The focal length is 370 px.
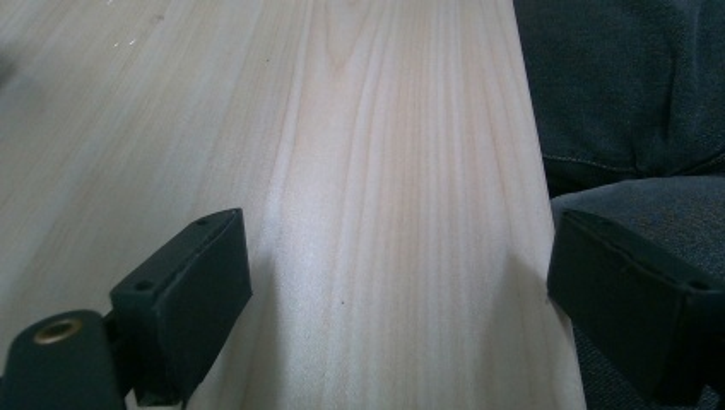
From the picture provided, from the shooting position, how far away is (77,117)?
0.129 meters

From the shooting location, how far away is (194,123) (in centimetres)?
12.8

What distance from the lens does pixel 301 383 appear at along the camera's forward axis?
91 millimetres

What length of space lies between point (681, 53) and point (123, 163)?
0.992 feet

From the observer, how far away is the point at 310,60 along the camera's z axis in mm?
144

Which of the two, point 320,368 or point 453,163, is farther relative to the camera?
point 453,163

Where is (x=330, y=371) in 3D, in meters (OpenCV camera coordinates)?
(-0.008, 0.041, 0.092)

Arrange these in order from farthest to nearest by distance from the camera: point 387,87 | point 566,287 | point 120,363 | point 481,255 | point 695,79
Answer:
point 695,79
point 387,87
point 481,255
point 566,287
point 120,363

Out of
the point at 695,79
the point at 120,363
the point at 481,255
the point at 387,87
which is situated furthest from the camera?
the point at 695,79

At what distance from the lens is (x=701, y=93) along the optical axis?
0.732ft

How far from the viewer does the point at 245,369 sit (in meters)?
0.092

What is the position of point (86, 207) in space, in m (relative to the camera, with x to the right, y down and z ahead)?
(-0.084, 0.001, 0.112)

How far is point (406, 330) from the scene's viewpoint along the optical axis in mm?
97

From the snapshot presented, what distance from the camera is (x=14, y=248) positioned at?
0.105 meters

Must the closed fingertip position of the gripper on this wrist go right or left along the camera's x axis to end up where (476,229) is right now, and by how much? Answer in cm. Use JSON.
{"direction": "right", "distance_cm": 2.5}

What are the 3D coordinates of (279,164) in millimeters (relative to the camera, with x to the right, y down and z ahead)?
(-27, -13, 121)

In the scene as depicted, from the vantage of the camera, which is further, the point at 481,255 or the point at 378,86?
the point at 378,86

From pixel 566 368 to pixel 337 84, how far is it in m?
0.115

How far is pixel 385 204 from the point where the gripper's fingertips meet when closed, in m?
0.008

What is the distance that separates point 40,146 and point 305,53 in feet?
0.317

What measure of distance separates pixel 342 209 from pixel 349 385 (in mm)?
49

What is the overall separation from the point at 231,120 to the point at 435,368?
0.334 ft

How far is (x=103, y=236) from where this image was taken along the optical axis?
108mm

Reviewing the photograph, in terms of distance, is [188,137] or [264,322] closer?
[264,322]

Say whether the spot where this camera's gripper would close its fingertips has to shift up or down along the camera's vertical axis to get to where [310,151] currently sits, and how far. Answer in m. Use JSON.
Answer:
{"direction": "up", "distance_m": 0.025}

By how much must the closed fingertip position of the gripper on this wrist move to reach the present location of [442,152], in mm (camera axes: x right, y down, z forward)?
(17, -25, 11)

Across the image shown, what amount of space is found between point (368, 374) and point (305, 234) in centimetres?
4.2
